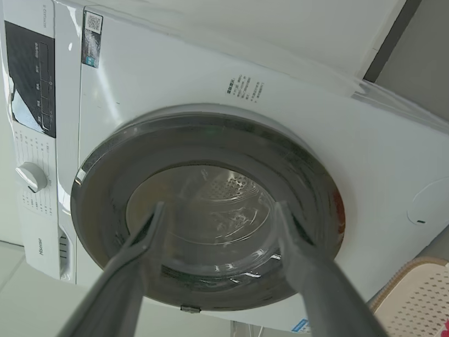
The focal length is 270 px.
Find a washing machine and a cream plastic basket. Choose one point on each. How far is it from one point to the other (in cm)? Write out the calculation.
Washing machine: pixel (155, 119), depth ~ 36.5 cm
Cream plastic basket: pixel (430, 288), depth ~ 47.1 cm
Difference across the image ~ 53.6 cm
Depth difference = 47.1 - 36.5 = 10.6 cm
Total distance = sqrt(difference across the image**2 + depth difference**2) = sqrt(53.6**2 + 10.6**2) = 54.6 cm
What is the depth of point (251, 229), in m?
0.625
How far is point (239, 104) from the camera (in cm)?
40.2
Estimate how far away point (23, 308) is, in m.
1.234
